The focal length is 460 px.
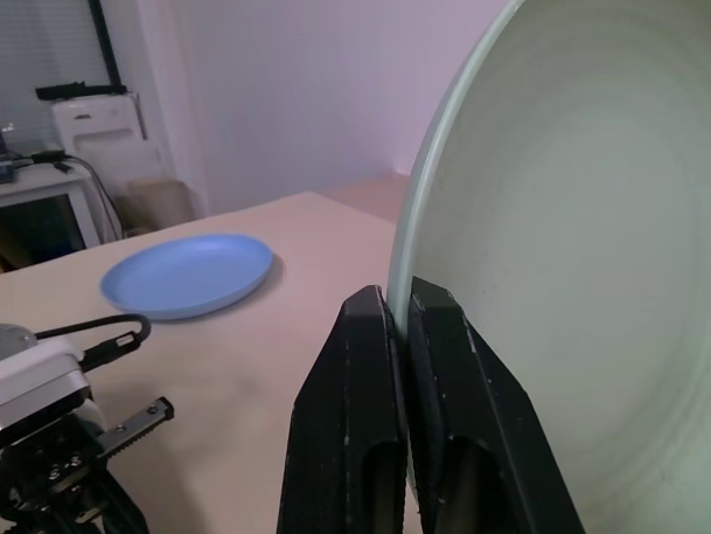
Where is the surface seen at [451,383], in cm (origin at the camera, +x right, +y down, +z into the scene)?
(1.3, 1.6, 6.5)

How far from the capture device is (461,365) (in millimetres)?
67

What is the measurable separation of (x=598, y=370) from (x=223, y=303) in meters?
0.397

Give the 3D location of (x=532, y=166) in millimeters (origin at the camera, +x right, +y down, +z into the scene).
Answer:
(46, -26, 120)

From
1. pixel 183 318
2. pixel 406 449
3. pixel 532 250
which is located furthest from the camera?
pixel 183 318

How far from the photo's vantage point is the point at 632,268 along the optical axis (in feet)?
0.479

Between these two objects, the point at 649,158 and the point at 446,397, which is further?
the point at 649,158

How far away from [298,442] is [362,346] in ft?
0.056

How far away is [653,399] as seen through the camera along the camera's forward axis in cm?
15.9

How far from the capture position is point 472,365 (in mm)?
67

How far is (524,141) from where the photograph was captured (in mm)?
117

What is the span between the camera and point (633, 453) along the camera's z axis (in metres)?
0.154

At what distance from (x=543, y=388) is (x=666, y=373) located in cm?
6.2

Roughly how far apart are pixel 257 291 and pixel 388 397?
1.555 ft

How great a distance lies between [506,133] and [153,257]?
570mm

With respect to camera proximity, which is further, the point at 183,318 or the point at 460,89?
the point at 183,318

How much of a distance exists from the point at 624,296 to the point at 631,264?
10 mm

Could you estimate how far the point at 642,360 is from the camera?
0.155m

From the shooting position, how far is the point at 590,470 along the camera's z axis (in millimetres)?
145

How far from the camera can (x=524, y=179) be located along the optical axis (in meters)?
0.119

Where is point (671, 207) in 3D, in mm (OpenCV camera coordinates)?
(105, -20, 153)

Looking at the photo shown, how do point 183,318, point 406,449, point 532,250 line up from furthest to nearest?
point 183,318, point 532,250, point 406,449

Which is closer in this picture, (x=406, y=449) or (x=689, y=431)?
(x=406, y=449)
